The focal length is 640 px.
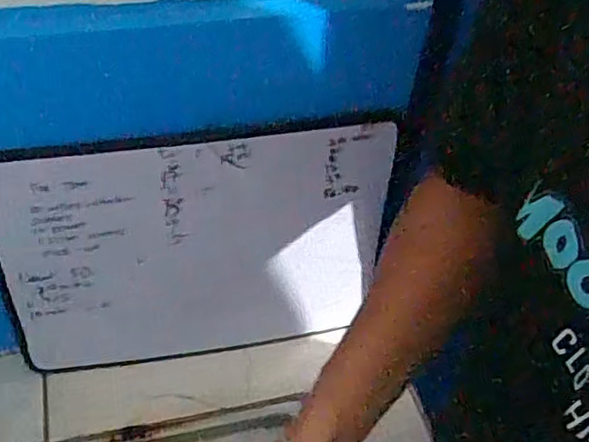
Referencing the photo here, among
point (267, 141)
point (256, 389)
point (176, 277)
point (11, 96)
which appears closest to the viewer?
point (11, 96)

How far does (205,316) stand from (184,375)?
0.253ft

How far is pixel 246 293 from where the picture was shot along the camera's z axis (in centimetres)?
70.2

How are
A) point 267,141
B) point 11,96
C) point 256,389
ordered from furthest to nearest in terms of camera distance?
point 256,389, point 267,141, point 11,96

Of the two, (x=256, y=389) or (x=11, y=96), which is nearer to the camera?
(x=11, y=96)

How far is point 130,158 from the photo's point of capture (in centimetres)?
55.2

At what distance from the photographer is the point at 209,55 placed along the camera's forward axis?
509 millimetres

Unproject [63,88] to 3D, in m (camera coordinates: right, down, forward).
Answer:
(-0.183, -0.105, 0.497)

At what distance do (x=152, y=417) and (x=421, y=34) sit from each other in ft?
1.573

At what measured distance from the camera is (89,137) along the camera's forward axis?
0.531 meters

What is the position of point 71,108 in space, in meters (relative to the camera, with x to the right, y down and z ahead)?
(-0.181, -0.091, 0.510)

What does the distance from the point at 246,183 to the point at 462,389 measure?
26.0cm

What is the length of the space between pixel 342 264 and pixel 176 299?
0.185 metres

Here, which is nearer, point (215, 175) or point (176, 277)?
point (215, 175)

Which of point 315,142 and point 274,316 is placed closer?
point 315,142

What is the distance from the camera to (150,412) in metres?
0.696

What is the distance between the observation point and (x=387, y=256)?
52.9cm

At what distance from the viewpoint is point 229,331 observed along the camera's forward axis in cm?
73.6

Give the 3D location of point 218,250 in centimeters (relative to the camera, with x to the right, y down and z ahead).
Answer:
(-7.7, 3.0, 64.8)

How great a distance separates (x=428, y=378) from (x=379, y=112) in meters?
0.241

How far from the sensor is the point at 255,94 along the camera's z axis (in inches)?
21.51

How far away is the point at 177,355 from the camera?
0.739 m
